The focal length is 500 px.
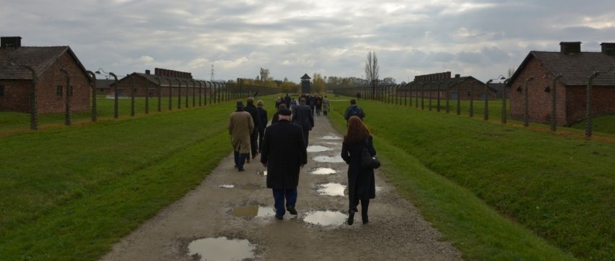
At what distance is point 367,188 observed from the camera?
24.6ft

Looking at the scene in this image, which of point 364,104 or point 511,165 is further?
point 364,104

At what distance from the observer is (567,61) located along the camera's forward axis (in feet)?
111

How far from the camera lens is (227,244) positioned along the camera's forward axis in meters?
6.55

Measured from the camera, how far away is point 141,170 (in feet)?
41.3

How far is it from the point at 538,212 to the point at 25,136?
681 inches

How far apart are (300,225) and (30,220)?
4.37m

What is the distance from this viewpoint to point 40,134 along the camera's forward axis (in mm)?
19078

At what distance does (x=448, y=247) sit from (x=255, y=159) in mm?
8573

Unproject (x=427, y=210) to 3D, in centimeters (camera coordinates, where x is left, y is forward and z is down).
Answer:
(-203, 840, 135)

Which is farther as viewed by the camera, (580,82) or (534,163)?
(580,82)

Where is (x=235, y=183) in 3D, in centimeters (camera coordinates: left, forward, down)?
(155, 1077, 114)

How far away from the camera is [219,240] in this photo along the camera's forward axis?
22.0ft

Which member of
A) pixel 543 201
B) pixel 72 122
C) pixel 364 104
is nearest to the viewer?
pixel 543 201

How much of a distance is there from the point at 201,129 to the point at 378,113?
1671 centimetres

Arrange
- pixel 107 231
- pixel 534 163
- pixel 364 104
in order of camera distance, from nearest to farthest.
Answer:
1. pixel 107 231
2. pixel 534 163
3. pixel 364 104

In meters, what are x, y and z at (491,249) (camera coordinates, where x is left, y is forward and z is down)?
(-2.36, 6.39, 1.53)

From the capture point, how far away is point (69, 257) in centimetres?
586

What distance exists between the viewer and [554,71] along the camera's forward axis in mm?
32062

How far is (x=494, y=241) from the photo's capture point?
681 cm

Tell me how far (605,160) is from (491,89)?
220 ft

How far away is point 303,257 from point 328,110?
3521 cm

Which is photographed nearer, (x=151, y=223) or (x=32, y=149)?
(x=151, y=223)
